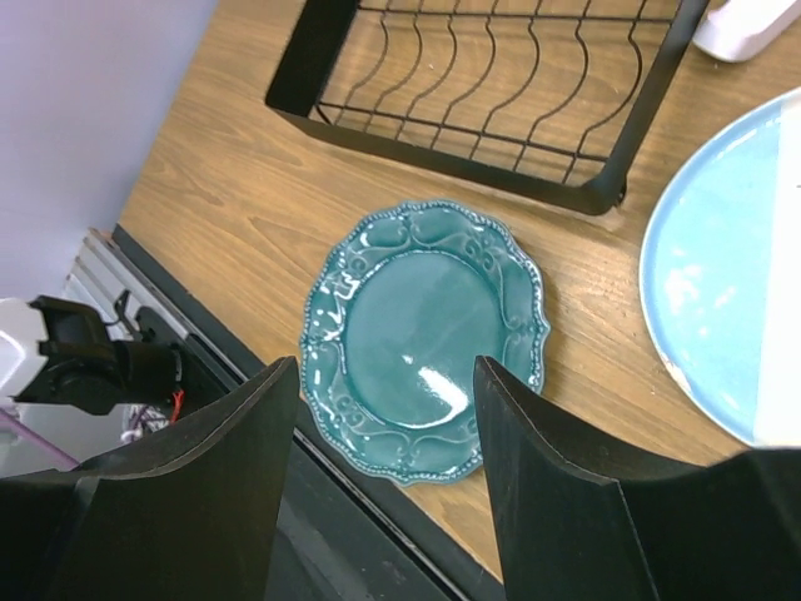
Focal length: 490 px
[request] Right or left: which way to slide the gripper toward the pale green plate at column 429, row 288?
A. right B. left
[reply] A.
